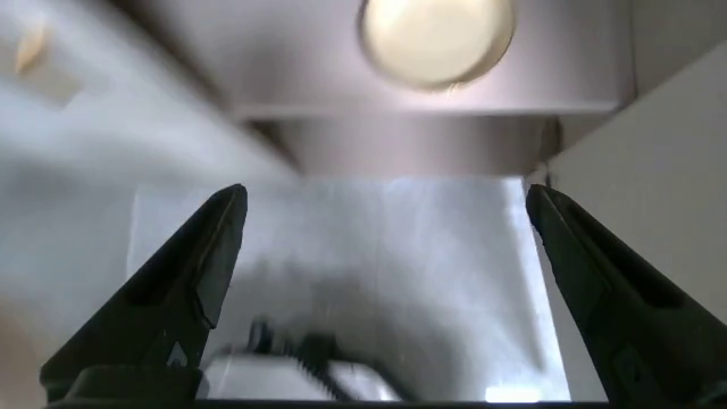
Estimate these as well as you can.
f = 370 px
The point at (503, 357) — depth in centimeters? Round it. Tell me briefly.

73 cm, roughly.

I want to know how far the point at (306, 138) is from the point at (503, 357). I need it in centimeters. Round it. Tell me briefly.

That's roughly 57 cm.

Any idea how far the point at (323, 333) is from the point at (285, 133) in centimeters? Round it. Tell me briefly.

42 cm or so.

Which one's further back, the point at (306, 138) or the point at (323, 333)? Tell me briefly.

Farther: the point at (323, 333)

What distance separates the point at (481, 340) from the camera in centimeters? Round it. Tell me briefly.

That's 74 cm.

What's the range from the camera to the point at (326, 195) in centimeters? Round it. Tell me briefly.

I'd estimate 78 cm.

